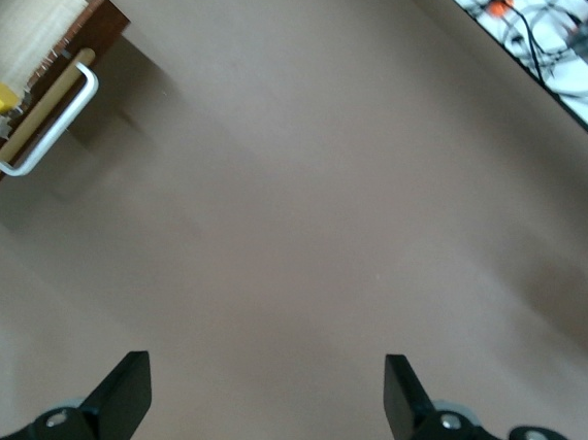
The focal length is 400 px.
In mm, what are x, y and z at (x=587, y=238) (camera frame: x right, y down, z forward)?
(482, 31, 645)

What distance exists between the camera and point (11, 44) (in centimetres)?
51.2

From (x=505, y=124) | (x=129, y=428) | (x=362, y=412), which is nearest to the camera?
(x=129, y=428)

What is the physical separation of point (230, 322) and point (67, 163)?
37.1 centimetres

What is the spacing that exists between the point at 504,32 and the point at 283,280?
529mm

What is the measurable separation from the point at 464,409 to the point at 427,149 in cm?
44.2

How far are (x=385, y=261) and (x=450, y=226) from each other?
120 mm

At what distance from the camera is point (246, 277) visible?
657mm

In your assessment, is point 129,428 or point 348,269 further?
point 348,269

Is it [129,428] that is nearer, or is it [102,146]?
[129,428]

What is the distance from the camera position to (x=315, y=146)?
0.639m

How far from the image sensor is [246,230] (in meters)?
0.651

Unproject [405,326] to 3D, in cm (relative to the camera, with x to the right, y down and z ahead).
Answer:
(18.6, 17.7, 66.0)

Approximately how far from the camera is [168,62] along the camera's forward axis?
24.86 inches

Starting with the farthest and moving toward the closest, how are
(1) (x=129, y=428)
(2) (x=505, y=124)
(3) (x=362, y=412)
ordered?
(3) (x=362, y=412), (2) (x=505, y=124), (1) (x=129, y=428)

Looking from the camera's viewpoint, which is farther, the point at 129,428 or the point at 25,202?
the point at 25,202

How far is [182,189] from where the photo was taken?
0.647 meters

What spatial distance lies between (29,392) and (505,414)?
0.812 metres

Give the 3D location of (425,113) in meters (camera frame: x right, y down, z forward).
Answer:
(0.210, -0.169, 0.632)

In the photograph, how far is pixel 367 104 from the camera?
24.91 inches

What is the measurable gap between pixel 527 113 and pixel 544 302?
1.021 ft

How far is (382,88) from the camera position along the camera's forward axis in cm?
63.0

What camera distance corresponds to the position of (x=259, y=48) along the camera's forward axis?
2.060 ft
